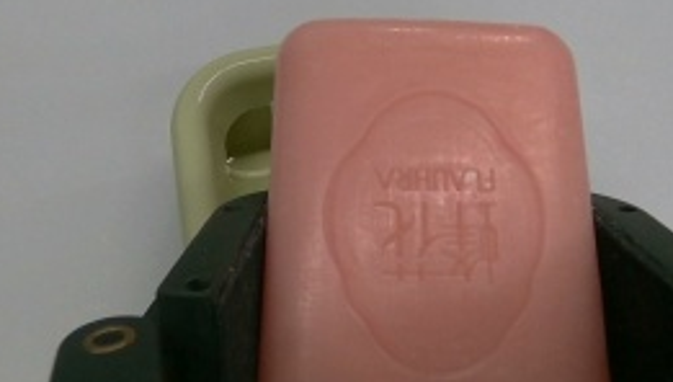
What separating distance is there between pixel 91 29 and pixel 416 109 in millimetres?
143

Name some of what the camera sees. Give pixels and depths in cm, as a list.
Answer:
- pale green soap dish (210, 125): 13.6 cm
- pink soap bar (434, 267): 7.2 cm

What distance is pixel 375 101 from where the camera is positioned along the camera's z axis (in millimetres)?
81

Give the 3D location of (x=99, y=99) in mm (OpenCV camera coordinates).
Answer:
(-72, -28, 173)

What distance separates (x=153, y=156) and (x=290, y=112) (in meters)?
0.095

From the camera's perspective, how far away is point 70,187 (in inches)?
6.37

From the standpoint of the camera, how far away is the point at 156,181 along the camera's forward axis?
0.533 ft

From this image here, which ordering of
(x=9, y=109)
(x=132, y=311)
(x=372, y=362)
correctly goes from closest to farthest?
1. (x=372, y=362)
2. (x=132, y=311)
3. (x=9, y=109)

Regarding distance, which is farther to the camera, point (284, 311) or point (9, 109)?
point (9, 109)

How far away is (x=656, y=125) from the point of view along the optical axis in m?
0.169

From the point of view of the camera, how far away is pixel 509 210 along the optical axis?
75 mm

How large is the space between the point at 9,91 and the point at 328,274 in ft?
0.481

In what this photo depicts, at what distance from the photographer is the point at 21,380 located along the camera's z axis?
0.462 feet

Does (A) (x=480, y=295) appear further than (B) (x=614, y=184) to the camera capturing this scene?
No

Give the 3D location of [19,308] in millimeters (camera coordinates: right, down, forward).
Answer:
(-82, 31, 148)

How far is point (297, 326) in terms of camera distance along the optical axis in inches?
2.86

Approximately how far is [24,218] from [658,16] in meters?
0.209

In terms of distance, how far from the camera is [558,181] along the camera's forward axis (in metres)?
0.077
